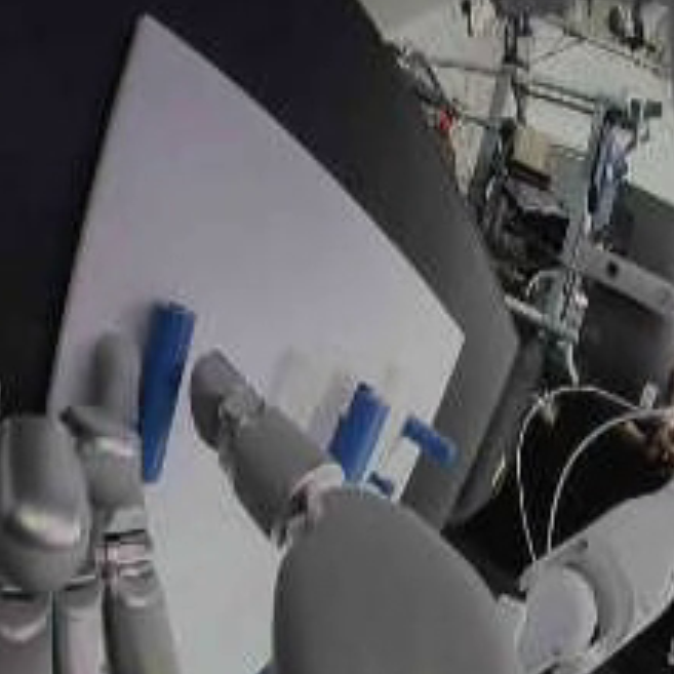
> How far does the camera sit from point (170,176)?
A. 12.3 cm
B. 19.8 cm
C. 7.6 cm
A. 12.3 cm
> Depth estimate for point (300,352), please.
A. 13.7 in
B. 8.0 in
B. 8.0 in
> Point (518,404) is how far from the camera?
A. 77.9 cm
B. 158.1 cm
B. 158.1 cm
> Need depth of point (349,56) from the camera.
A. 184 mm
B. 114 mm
A. 184 mm
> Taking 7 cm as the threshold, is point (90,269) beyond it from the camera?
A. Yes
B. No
A. Yes
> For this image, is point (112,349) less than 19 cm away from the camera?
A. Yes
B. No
A. Yes
